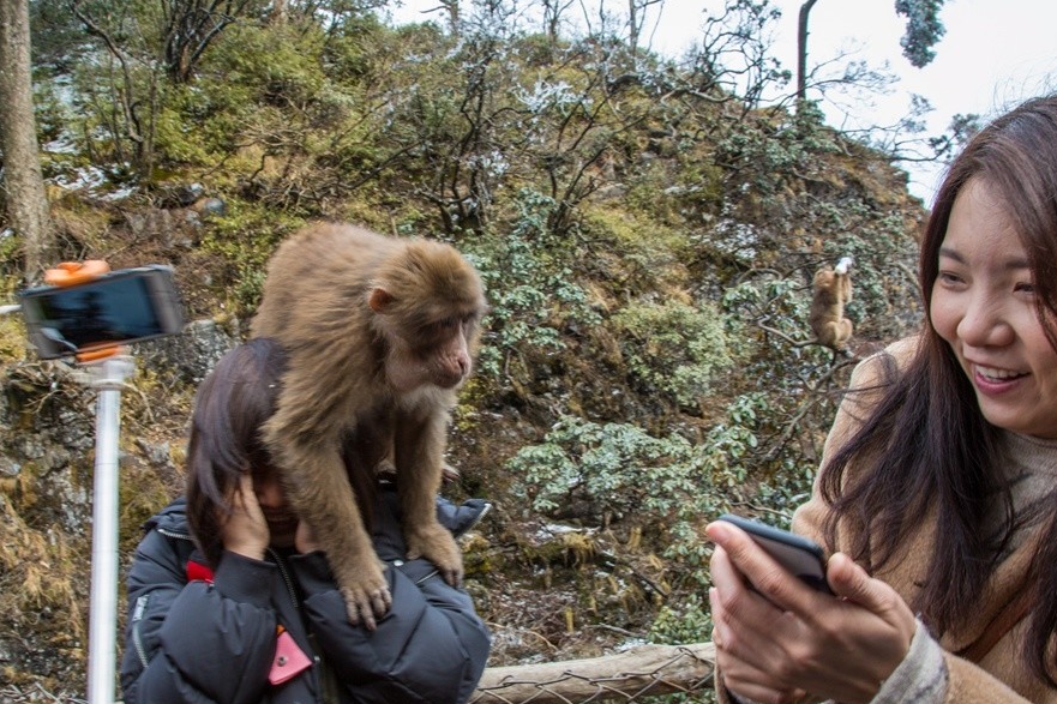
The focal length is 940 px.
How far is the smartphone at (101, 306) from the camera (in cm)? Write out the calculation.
Opposite edges: (26, 327), (179, 295)
Physical span across the line of sight ≈ 26.1 cm
Span in the image = √((179 - 26)² + (327 - 295)²) = 156 px
Distance from the camera = focal length · physical span / span in the image = 940 · 26.1 / 156 = 157.3 cm
